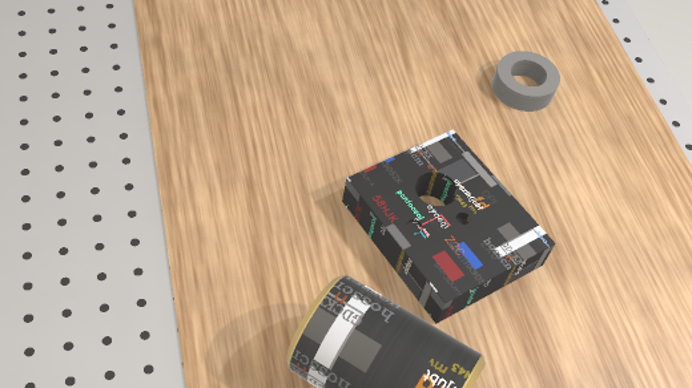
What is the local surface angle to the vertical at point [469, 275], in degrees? 90
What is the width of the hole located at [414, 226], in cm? 1.2
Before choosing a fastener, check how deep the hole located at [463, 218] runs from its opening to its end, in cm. 0.7
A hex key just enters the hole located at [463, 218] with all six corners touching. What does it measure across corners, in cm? 1.1
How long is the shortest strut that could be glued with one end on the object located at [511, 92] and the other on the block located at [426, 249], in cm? 8.3
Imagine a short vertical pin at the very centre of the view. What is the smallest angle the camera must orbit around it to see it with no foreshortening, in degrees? 53
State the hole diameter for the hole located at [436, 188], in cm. 3.3
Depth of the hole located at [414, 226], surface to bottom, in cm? 0.3
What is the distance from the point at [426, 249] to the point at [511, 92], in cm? 19.7
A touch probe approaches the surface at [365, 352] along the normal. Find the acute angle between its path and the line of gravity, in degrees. 28
